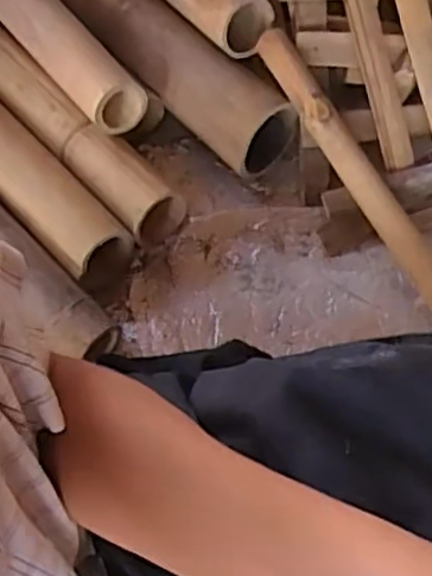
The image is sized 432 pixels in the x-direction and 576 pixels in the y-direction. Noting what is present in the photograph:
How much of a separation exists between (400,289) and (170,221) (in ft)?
0.911

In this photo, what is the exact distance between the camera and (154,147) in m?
0.981

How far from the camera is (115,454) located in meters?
0.375

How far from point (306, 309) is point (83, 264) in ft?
0.832

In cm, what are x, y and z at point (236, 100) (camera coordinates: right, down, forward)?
(2.4, -21.7, 87.5)

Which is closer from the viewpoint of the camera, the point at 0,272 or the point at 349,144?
the point at 0,272

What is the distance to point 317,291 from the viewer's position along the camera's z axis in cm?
86.0

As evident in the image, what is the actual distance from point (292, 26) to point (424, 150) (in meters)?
0.222

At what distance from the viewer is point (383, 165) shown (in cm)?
88.6

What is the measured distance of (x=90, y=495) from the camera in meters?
0.388

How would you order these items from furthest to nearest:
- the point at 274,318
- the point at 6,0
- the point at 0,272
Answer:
1. the point at 6,0
2. the point at 274,318
3. the point at 0,272

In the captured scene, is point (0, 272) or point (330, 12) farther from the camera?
point (330, 12)

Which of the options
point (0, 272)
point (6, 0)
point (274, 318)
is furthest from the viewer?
point (6, 0)

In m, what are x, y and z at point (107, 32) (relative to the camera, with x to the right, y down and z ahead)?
(-0.140, -0.330, 0.983)

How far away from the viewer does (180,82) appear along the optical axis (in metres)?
0.932

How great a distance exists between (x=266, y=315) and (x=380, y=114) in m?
0.271

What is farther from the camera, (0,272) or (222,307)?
(222,307)

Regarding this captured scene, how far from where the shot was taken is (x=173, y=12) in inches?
36.31

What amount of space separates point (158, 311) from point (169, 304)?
0.016 metres

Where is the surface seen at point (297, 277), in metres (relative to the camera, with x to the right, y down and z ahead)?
(0.095, -0.012, 0.874)

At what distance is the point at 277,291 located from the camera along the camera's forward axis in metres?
0.864

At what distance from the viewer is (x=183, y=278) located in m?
0.897

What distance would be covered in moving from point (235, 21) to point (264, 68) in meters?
0.062
